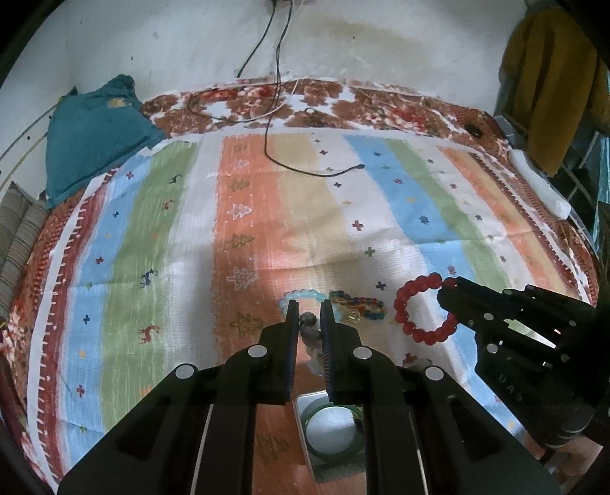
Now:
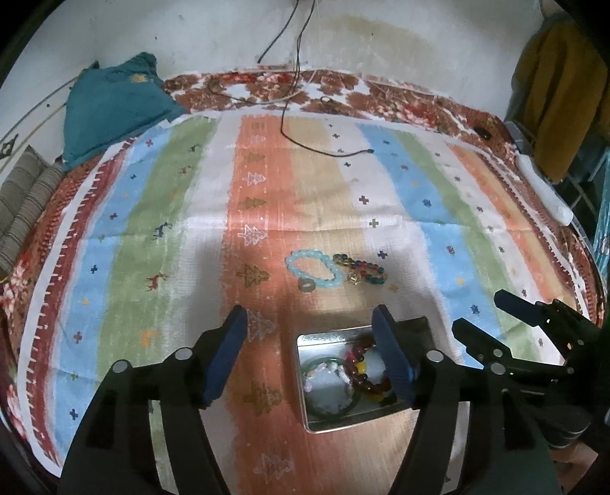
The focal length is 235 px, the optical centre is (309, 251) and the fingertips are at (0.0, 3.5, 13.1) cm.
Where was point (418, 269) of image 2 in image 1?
[419, 298]
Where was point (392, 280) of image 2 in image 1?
[392, 314]
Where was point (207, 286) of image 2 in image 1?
[201, 338]
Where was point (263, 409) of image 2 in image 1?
[270, 458]
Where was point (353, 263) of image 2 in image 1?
[350, 301]
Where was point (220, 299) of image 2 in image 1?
[214, 353]
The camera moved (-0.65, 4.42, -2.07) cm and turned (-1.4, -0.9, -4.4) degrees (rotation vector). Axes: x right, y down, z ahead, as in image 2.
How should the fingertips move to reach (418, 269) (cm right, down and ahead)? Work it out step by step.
Match in image 1: (419, 298)
Lens distortion: too large to triangulate
Depth by eye: about 32.9 cm
Right of the camera: about 16.5 cm
Down from the camera: about 2.8 cm
Offset = (right, down, depth) - fingertips = (16.5, 2.8, 32.9) - (0.0, 3.5, 13.1) = (16.5, -0.7, 19.8) cm
Between the fingers? no
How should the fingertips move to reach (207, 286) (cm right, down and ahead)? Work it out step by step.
Match in image 1: (201, 338)
Lens distortion: too large to triangulate
Depth by eye: about 26.8 cm
Right of the camera: about -12.4 cm
Down from the camera: about 4.3 cm
Offset = (right, down, depth) - fingertips = (-12.4, 4.3, 26.8) - (0.0, 3.5, 13.1) = (-12.4, 0.8, 13.7) cm
Between the fingers? no
